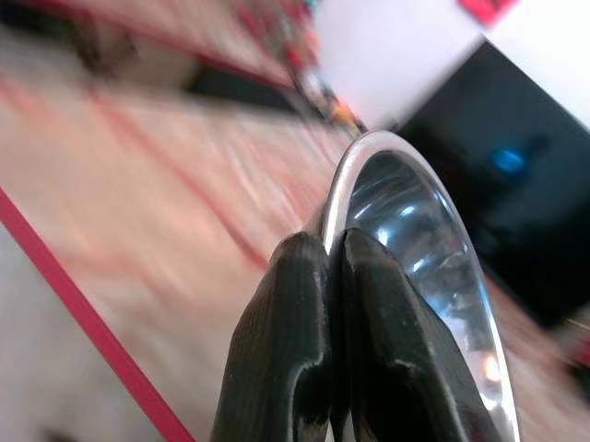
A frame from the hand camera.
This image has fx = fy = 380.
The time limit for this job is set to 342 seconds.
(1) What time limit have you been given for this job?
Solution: 342 seconds
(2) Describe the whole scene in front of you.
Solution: Your two dark gripper fingers are closed on the rim of a shiny, silver-colored bowl-like object. Behind it is a blurry pale surface with reddish streaks, and a red strip crosses the lower left. A dark screen-like panel with a blue glow stands against a white background at the upper right.
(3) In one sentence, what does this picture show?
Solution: It shows a pair of dark gripper fingers pinching the rim of a shiny metallic bowl, with a blurry pale surface and a dark panel behind it.
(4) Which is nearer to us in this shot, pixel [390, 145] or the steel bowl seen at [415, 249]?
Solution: pixel [390, 145]
